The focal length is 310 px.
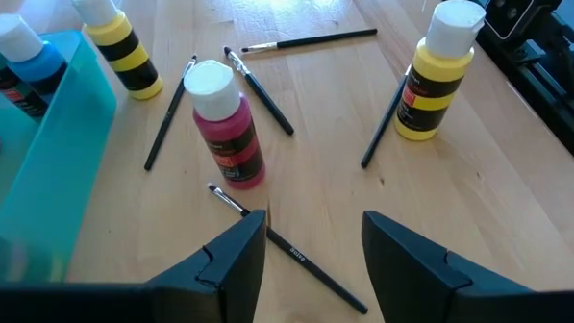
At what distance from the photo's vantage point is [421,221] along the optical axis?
0.214m

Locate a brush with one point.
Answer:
(291, 252)

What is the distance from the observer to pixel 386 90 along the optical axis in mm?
283

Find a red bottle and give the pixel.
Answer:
[226,128]

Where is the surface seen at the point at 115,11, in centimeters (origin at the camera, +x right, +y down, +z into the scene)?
(-13.6, -12.0, 24.7)

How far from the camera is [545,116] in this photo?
258mm

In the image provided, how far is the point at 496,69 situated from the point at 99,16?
342mm

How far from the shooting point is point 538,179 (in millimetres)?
224

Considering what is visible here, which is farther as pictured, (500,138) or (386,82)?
(386,82)

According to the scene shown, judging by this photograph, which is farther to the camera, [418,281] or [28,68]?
[28,68]

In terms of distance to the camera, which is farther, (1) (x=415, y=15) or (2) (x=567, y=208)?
(1) (x=415, y=15)

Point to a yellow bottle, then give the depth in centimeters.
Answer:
(436, 71), 19.4 centimeters

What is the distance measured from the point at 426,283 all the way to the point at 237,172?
167mm

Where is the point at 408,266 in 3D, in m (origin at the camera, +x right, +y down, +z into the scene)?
(0.028, 0.025, 0.072)

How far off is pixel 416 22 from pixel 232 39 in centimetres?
19.9

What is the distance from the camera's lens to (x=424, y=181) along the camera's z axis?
23.1 cm

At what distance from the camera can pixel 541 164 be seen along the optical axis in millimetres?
230

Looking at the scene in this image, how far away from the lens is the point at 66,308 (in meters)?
0.035

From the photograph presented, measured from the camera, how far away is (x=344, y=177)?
0.238 meters

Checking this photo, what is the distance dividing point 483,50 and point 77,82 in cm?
36.1
